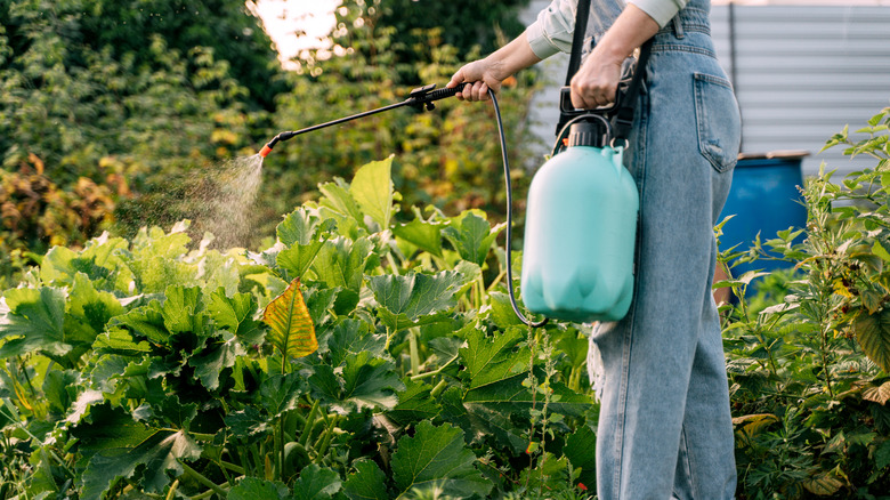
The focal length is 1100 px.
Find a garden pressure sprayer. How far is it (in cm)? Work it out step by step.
Pixel: (560, 215)
Opposite edges: (420, 88), (632, 283)
Size in pixels = √((632 - 420)² + (283 - 88)²) = 288 px
Actual size ≈ 43.3 cm
Distance from the camera = focal length × actual size / size in pixels = 1100 × 43.3 / 288 = 165.4 cm
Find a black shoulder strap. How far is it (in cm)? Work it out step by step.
Pixel: (630, 96)
Opposite edges: (616, 138), (649, 39)
Size in pixels = √((649 - 616)² + (138 - 39)²) = 104 px
Actual size ≈ 16.3 cm
Distance from the camera = focal length × actual size / size in pixels = 1100 × 16.3 / 104 = 172.4 cm
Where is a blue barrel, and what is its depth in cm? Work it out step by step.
Pixel: (763, 203)
Opposite edges: (737, 276), (782, 151)
Size in pixels = √((782 - 737)² + (276 - 151)²) = 133 px
Actual size ≈ 48.5 cm
Distance from the camera = focal length × actual size / size in pixels = 1100 × 48.5 / 133 = 401.1 cm
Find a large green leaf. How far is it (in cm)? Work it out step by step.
Pixel: (508, 377)
Opposite edges: (460, 351), (582, 413)
Size in pixels = √((582 - 460)² + (413 - 351)²) = 137 px
Actual size ≈ 25.6 cm
Distance from the camera = focal length × actual size / size in pixels = 1100 × 25.6 / 137 = 205.5 cm
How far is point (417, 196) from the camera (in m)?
5.036
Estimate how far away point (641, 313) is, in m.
1.733
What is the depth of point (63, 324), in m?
2.162
